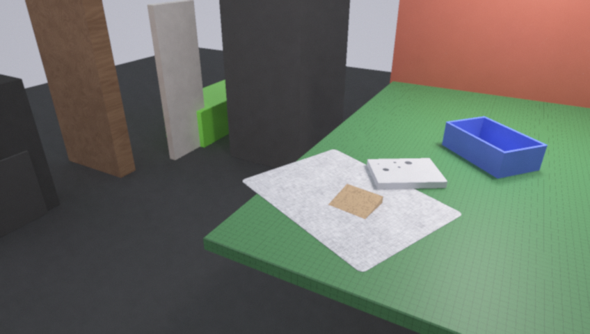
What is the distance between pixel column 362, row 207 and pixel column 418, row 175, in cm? Around 18.8 cm.
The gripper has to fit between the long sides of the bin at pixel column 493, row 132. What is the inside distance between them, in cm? Around 11.7 cm.
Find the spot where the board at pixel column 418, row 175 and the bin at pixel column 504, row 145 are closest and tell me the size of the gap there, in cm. Around 10.8 cm.
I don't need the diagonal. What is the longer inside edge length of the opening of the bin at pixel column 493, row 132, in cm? Around 19.3 cm.
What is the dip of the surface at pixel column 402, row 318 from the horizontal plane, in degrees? Around 90°.
